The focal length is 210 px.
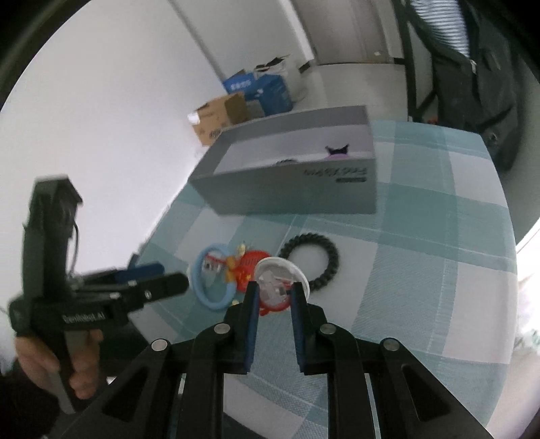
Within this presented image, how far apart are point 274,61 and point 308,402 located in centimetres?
159.3

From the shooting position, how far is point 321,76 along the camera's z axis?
59.63 inches

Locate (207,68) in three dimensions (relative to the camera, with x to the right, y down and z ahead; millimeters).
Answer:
(-406, -987, 896)

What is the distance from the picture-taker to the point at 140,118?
0.733 m

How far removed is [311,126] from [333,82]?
1660 millimetres

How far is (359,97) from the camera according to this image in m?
1.073

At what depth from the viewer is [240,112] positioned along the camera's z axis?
34.61 inches

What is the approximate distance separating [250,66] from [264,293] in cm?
167.0

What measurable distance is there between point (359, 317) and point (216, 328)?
103mm

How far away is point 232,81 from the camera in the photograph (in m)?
0.997

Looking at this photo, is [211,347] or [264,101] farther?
[264,101]

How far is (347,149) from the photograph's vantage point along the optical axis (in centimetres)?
20.6

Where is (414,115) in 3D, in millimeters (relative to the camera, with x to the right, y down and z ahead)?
(651, -556, 692)

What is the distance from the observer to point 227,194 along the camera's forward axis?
0.671 ft

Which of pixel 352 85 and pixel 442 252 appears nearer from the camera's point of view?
pixel 442 252

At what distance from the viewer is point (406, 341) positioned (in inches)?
4.25

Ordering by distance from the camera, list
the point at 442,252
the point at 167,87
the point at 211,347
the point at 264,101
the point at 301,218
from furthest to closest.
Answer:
1. the point at 264,101
2. the point at 167,87
3. the point at 301,218
4. the point at 442,252
5. the point at 211,347
